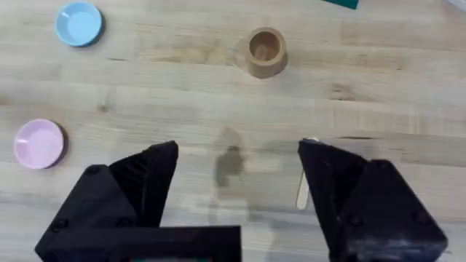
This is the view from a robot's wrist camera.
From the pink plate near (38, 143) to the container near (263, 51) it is 38.7 cm.
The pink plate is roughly 8.2 cm across.
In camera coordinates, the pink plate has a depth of 42.5 cm.
